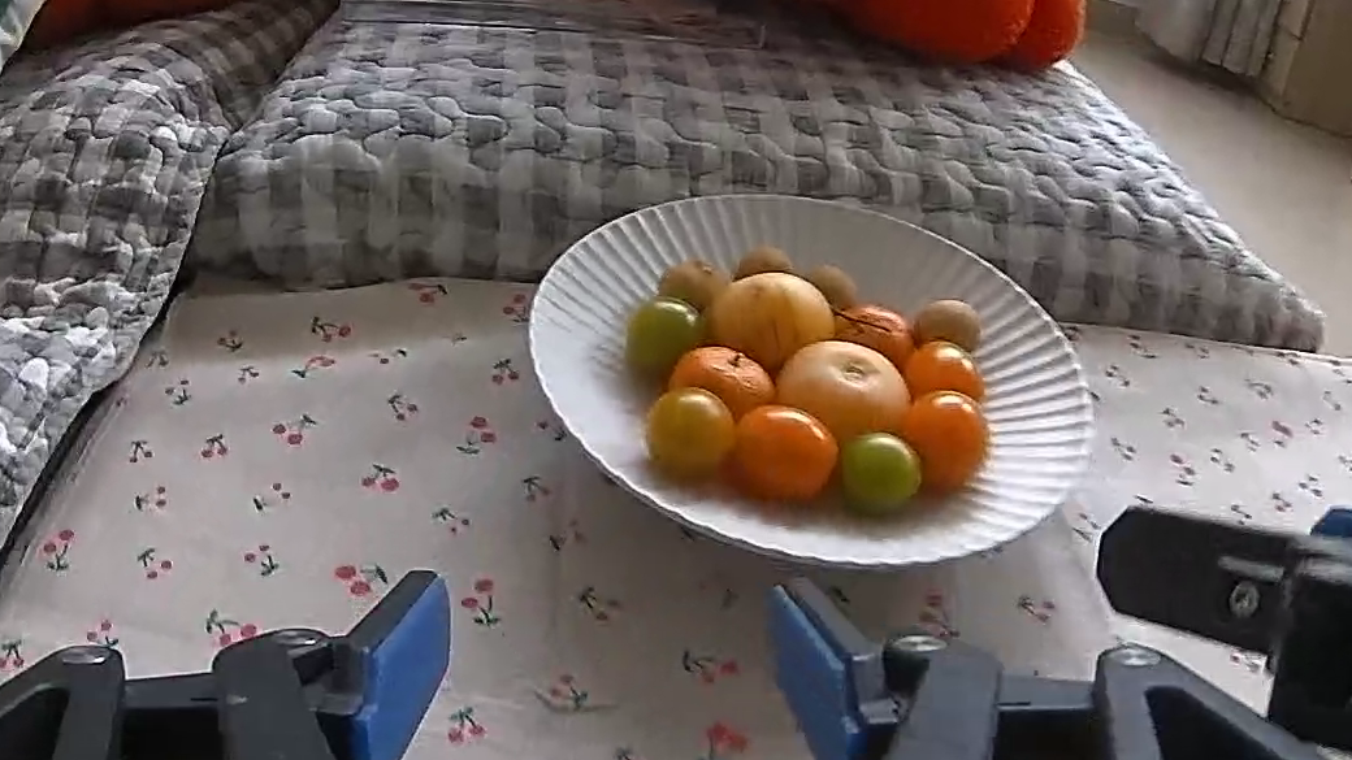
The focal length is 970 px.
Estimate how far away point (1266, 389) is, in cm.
41.9
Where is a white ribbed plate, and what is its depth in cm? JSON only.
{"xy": [1039, 408], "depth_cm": 34.1}
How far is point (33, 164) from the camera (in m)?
0.379
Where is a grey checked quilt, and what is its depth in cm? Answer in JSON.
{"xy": [403, 151], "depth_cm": 41.5}
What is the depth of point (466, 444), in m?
0.360
